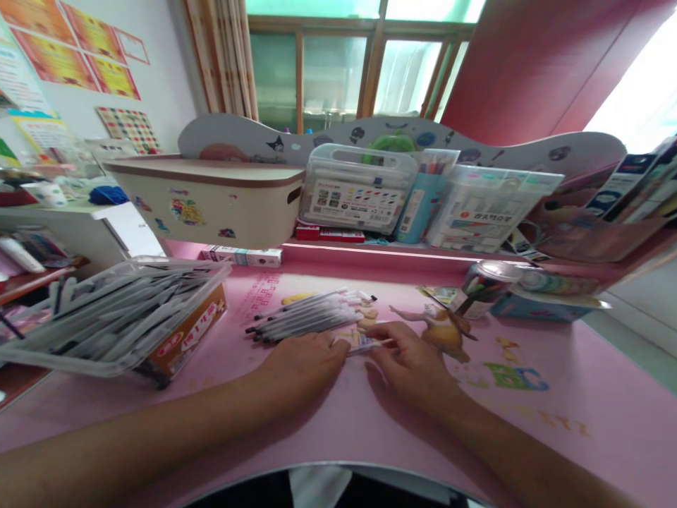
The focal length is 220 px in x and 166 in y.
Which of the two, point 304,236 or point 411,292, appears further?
point 411,292

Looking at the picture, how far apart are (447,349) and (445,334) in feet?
0.111

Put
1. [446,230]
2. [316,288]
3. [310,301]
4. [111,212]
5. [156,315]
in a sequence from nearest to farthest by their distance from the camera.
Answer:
[156,315] < [446,230] < [310,301] < [316,288] < [111,212]

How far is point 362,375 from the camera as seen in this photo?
0.986 feet

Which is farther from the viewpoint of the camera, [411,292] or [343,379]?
[411,292]

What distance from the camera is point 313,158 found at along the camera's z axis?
1.050ft

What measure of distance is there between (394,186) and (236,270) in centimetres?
40.5

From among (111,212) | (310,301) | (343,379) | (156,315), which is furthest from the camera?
(111,212)

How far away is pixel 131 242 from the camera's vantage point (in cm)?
81.2

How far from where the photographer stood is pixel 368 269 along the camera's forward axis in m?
0.570

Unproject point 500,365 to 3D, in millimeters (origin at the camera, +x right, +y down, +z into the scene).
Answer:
(235, 215, 338)

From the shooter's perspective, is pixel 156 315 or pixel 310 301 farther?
pixel 310 301

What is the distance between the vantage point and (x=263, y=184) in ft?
0.822

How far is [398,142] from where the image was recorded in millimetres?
342

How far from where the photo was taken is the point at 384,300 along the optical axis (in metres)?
0.441

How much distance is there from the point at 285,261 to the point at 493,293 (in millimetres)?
425

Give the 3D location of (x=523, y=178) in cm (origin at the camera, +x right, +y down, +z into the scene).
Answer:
(22.9, -12.6, 28.4)

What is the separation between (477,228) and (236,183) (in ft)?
1.120

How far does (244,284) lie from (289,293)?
9.7 cm

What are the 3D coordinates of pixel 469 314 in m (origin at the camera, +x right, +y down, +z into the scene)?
(0.233, 0.144, 0.409)

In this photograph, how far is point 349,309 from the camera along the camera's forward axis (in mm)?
398

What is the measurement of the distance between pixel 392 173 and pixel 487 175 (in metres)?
0.121

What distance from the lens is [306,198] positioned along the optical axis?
35.4cm
